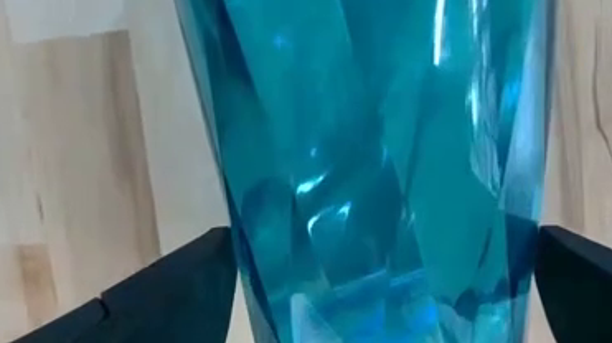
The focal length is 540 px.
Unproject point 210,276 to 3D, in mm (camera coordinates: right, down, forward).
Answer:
(-16, 17, 91)

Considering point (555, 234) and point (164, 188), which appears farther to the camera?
point (164, 188)

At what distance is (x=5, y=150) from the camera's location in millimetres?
197

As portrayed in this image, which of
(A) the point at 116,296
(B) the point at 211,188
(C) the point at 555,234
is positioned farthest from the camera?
(B) the point at 211,188

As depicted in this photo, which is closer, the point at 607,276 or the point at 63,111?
the point at 607,276

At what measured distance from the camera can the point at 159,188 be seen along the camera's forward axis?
0.18 m

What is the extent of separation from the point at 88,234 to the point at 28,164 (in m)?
0.03

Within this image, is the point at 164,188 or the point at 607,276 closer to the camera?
the point at 607,276

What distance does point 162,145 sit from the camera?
180mm

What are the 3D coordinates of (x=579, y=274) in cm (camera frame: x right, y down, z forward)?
(4.6, 1.7, 8.6)

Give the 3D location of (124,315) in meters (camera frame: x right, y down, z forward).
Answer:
(-0.023, 0.018, 0.070)

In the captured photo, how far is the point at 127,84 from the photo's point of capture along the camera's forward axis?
18.0cm

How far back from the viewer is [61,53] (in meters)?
0.18

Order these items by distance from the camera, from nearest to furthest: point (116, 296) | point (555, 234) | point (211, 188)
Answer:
point (116, 296) → point (555, 234) → point (211, 188)

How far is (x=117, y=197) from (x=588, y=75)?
15.4 centimetres

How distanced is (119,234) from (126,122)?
40 mm

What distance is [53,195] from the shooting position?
0.640ft

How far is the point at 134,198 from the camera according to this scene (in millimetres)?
186

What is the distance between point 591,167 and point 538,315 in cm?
4.7

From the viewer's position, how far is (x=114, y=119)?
18.3 cm

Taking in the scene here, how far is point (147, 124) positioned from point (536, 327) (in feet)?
0.46

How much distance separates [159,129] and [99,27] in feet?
0.13

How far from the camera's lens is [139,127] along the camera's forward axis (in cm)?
18.1
